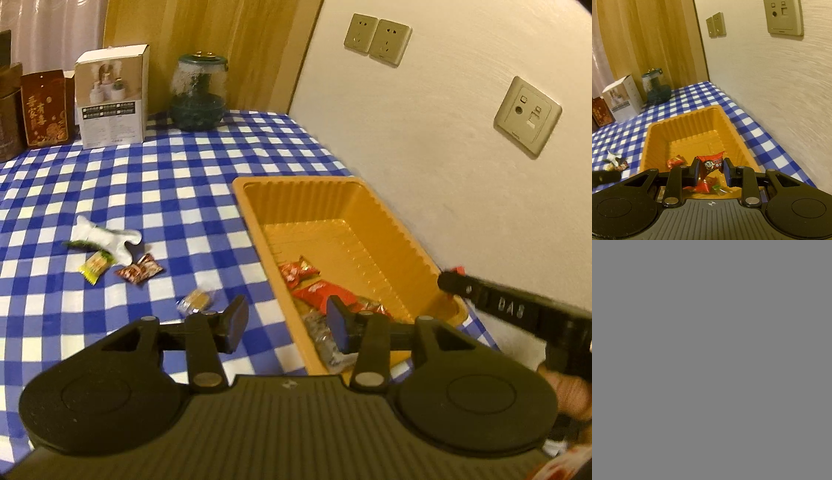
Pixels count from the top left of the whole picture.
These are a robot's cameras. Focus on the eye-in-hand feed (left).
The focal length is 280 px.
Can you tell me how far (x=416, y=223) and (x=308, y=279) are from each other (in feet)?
0.804

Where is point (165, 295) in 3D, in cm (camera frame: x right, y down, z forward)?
(-13.2, 6.9, 27.3)

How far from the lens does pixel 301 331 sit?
0.213 m

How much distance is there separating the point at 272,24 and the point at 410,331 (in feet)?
2.320

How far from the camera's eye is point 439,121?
0.376 m

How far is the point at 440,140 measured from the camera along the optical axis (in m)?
0.382

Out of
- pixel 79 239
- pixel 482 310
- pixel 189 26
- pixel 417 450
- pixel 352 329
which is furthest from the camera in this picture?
pixel 189 26

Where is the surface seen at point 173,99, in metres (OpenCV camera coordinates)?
(-0.240, -0.280, 0.495)

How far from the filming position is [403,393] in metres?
0.052

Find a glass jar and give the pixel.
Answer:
(198, 92)

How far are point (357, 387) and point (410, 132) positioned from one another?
0.474 metres

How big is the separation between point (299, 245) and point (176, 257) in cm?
16.4

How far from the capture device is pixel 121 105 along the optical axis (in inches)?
15.74

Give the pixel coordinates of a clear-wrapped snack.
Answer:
(195, 300)

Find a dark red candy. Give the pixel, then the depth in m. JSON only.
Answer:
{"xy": [139, 270], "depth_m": 0.269}

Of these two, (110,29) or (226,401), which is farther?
(110,29)

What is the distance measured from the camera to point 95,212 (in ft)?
1.065

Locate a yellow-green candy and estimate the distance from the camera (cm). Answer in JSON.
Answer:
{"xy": [97, 266], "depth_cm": 26.2}

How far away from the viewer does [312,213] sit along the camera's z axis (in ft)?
1.361

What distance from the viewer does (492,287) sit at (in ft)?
0.459

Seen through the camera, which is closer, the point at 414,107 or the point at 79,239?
the point at 79,239

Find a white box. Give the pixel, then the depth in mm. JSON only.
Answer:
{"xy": [110, 97], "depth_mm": 379}

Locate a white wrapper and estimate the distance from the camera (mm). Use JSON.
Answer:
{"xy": [107, 236], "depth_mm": 278}
